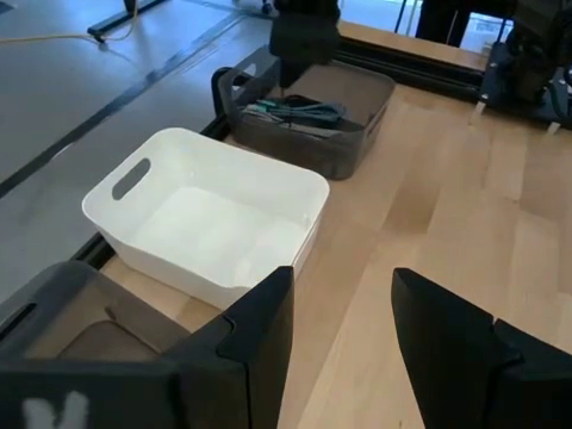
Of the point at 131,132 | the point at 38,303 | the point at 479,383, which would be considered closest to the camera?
the point at 479,383

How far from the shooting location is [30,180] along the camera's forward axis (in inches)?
65.27

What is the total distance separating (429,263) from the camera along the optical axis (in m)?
0.403

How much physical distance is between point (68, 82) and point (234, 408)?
2.541 meters

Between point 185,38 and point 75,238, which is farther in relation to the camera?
point 185,38

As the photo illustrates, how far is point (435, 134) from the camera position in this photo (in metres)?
0.548

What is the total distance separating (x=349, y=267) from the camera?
39.8cm

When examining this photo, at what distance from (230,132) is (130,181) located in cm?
18.0

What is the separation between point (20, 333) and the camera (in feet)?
0.962

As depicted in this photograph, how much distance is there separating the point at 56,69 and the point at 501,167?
2.497 m

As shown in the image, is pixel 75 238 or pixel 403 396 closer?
pixel 403 396

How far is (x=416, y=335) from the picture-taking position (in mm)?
86

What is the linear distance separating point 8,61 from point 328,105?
100.27 inches

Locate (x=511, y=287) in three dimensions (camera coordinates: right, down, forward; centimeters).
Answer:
(23.1, 7.5, 38.4)

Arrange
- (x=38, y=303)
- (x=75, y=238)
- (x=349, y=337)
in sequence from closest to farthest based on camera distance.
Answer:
1. (x=38, y=303)
2. (x=349, y=337)
3. (x=75, y=238)

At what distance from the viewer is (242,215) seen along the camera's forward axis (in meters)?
0.436

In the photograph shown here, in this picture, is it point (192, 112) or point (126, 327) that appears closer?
point (126, 327)

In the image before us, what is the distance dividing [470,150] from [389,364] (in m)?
0.335

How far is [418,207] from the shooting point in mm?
454

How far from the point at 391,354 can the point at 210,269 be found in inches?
7.43

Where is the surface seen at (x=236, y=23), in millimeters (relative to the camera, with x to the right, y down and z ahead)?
(-347, -1347, 2732)

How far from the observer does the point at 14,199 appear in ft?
5.197

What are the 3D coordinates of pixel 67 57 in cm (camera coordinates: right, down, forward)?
(-131.2, -94.1, 234.8)
